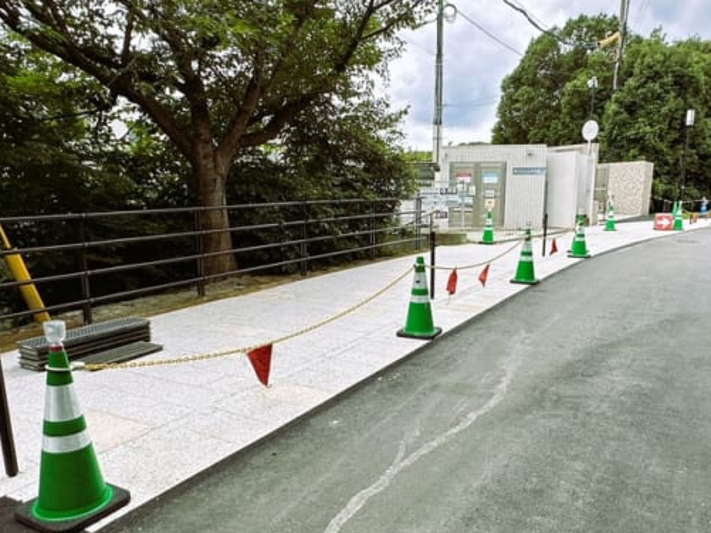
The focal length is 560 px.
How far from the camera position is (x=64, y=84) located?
8.93 meters

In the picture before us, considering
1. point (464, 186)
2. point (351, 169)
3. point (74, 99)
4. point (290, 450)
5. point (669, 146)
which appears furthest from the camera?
point (669, 146)

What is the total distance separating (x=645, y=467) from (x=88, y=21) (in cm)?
794

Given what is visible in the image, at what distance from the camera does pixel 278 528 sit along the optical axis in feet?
8.43

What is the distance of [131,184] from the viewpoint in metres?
9.58

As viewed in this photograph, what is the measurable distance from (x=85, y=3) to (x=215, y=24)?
1806mm

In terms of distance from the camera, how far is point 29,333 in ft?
21.0

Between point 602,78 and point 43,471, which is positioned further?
point 602,78

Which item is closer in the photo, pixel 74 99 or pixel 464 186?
pixel 74 99

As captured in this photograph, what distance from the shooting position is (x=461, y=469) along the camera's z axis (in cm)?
308

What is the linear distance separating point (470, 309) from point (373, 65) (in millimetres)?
5920

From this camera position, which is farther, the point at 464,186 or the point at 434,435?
the point at 464,186

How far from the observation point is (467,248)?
14162 mm

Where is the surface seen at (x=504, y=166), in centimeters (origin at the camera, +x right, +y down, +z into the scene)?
(527, -331, 1970)

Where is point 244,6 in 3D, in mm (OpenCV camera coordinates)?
(-1353, -3240, 7725)

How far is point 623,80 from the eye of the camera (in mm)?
28598

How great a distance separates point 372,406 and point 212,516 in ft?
5.35

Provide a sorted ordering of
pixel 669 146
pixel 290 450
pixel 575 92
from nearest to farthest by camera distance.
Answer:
pixel 290 450 < pixel 669 146 < pixel 575 92

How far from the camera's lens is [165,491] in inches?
114

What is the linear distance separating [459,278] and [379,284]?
142cm

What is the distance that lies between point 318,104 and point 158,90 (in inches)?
128

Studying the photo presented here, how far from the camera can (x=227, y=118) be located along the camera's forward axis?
1015 centimetres

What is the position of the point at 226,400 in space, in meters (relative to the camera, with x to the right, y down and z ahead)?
(-0.93, 1.02, 4.17)
